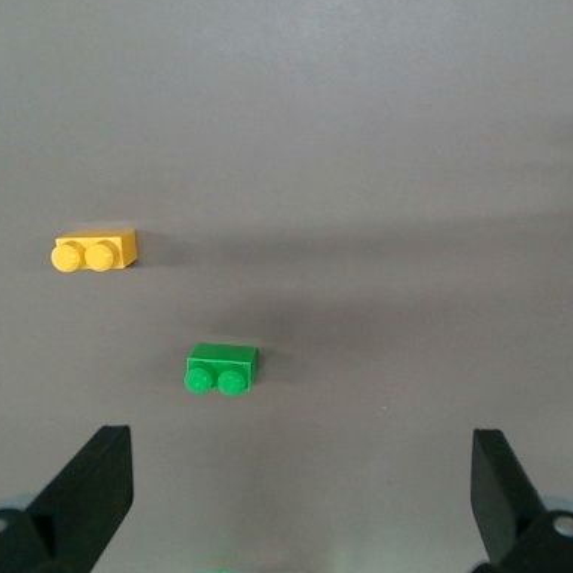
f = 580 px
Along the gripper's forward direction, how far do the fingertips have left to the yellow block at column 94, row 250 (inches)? The yellow block at column 94, row 250 lies ahead of the gripper tips, along the gripper axis, by 14.3in.
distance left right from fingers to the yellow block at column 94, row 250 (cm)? The off-center distance of the yellow block at column 94, row 250 from the gripper centerline is 21.8cm left.
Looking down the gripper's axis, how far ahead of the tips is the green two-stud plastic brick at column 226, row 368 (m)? In the gripper's forward direction, the gap from the tips to the green two-stud plastic brick at column 226, row 368 measures 0.387m.
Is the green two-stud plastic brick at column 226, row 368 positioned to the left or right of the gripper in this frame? With respect to the fingers, the green two-stud plastic brick at column 226, row 368 is located on the left.
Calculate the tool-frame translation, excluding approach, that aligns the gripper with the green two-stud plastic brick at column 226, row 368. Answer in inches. To line the gripper up with the green two-stud plastic brick at column 226, row 368 in its own frame, it should move 4.0in left and 4.5in down.
